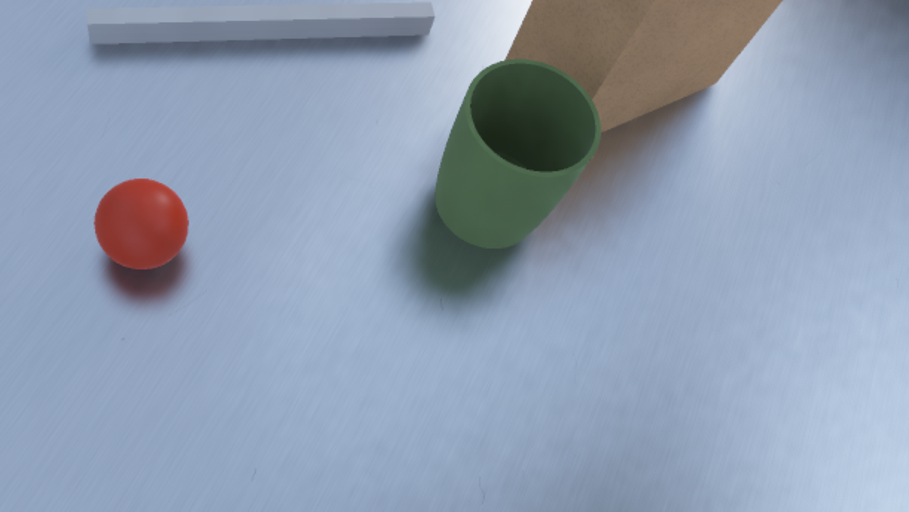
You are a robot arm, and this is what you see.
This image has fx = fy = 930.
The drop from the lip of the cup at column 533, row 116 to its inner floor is 6.6 centimeters.
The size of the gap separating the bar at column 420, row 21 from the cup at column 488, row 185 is 7.8 centimeters.
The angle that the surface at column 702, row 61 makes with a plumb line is 0 deg.
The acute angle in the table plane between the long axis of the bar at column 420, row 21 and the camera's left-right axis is 13 deg.
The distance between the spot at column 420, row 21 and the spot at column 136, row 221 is 20.2 centimeters.
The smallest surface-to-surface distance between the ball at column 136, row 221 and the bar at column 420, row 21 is 9.6 centimeters.
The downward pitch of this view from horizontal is 59 deg.
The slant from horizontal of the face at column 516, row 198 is 89 deg.
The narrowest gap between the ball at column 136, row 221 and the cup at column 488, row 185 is 12.0 centimeters.
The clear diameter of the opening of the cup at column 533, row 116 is 5.8 centimeters.
